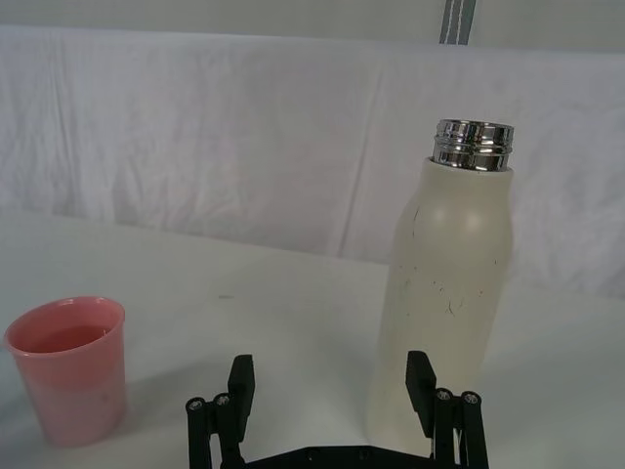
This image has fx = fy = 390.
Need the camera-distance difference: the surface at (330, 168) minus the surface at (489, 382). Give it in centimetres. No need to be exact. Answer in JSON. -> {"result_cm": 25}
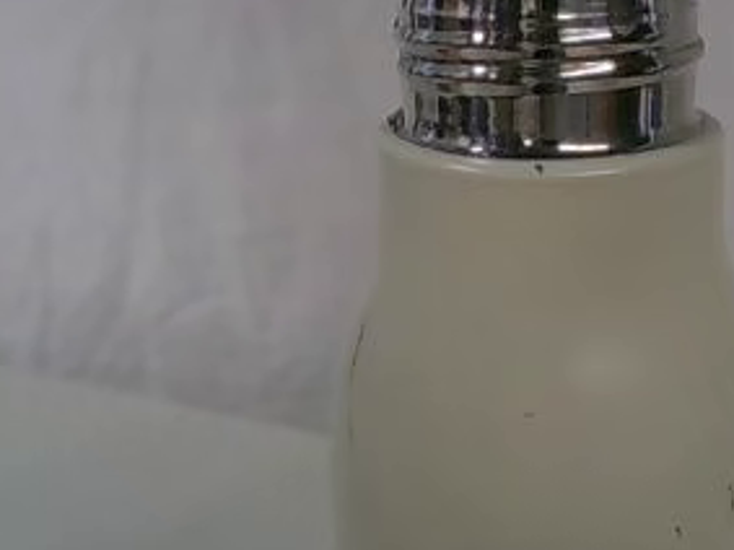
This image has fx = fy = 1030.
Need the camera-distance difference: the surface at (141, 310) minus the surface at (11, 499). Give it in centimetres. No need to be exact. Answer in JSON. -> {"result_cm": 17}
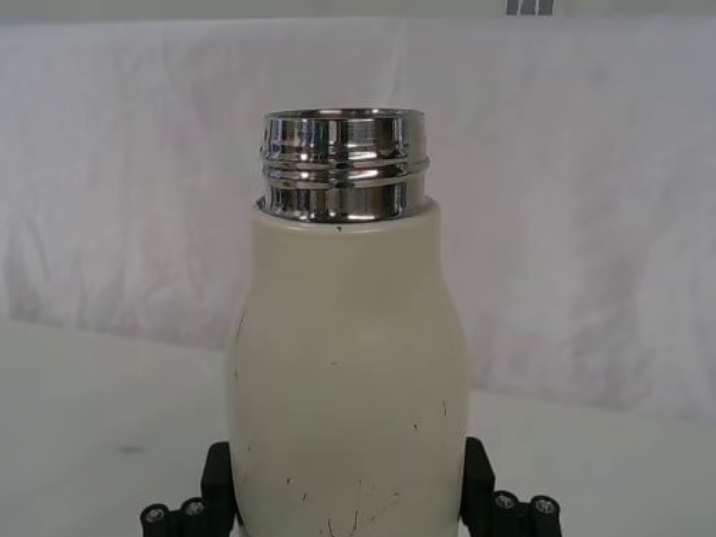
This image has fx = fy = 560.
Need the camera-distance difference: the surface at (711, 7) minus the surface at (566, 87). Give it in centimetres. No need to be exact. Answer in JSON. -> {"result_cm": 16}
